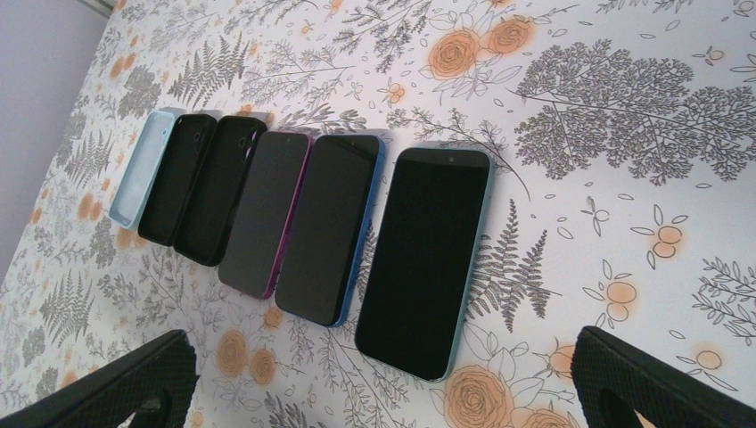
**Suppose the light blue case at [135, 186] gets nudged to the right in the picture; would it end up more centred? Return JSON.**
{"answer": "yes"}

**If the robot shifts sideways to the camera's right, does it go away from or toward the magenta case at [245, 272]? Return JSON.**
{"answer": "away from"}

